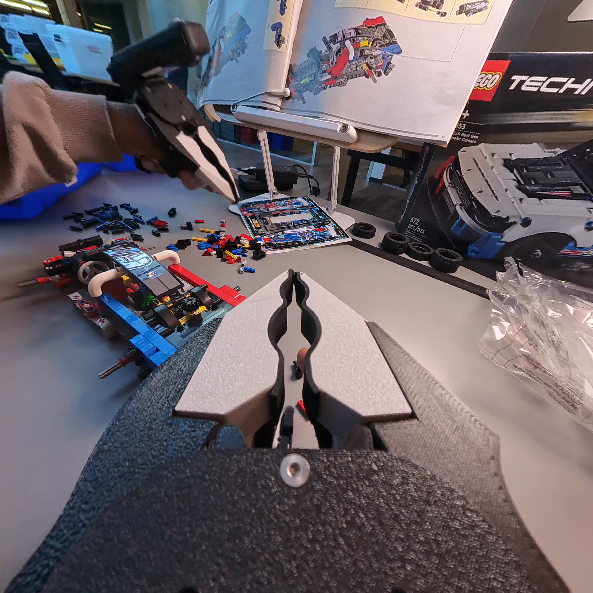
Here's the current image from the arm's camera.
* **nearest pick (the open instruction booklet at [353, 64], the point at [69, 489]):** The point at [69, 489].
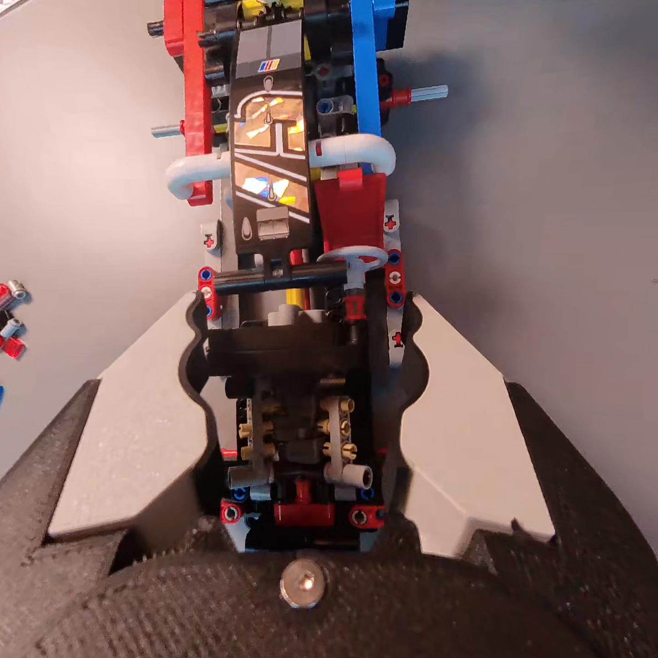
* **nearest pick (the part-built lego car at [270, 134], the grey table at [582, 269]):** The part-built lego car.
